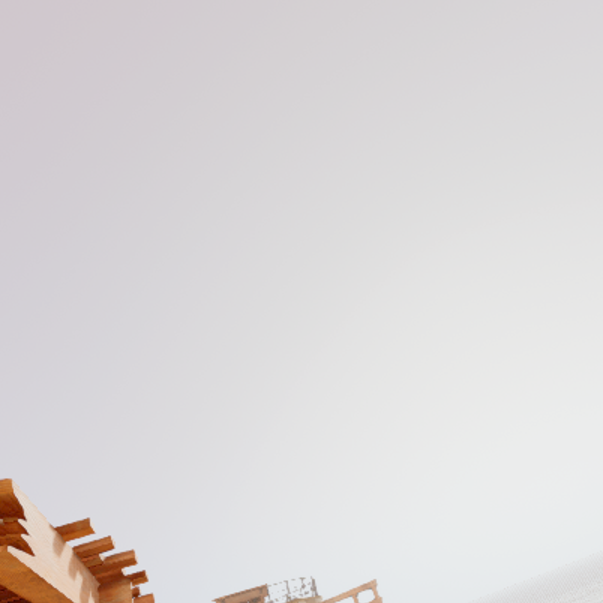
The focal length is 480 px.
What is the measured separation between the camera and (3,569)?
5.70 ft

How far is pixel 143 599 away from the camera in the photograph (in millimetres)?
3800

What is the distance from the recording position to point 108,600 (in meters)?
3.00

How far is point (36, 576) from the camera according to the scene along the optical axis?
6.24 ft

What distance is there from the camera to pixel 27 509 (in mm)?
1911

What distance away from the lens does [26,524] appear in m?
1.86
